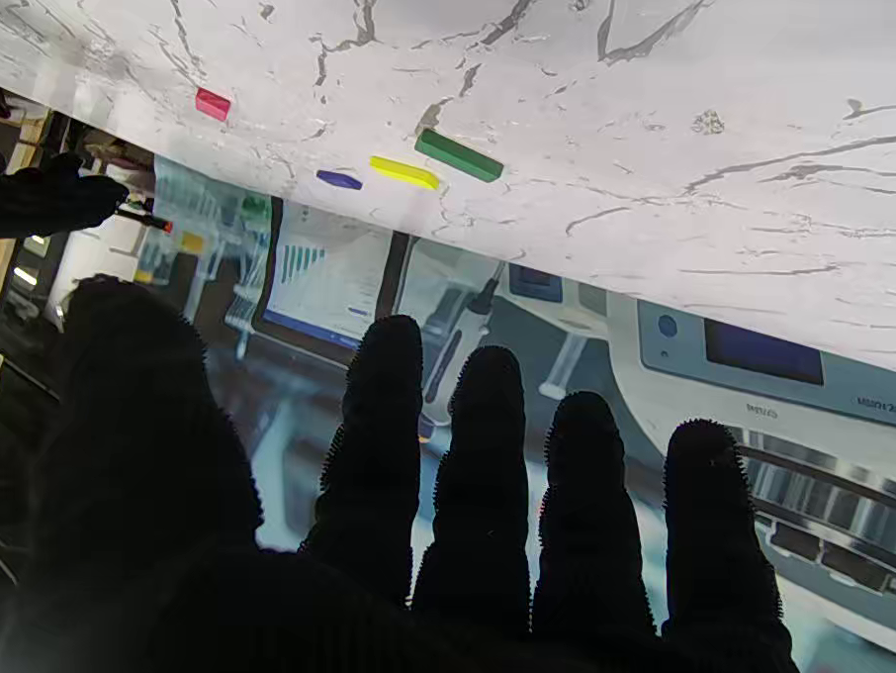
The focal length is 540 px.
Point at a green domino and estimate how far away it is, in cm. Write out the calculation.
Pixel: (438, 146)
Endpoints: (419, 137), (499, 176)
Size in pixels = √((499 - 419)² + (176 - 137)²) = 89 px
Actual size ≈ 4.3 cm
Depth = focal length × actual size / size in pixels = 540 × 4.3 / 89 = 26.1 cm
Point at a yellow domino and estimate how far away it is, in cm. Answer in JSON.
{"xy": [399, 174], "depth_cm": 35.2}
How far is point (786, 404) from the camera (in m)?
0.619
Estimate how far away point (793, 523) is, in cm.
58.7
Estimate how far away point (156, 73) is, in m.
0.337
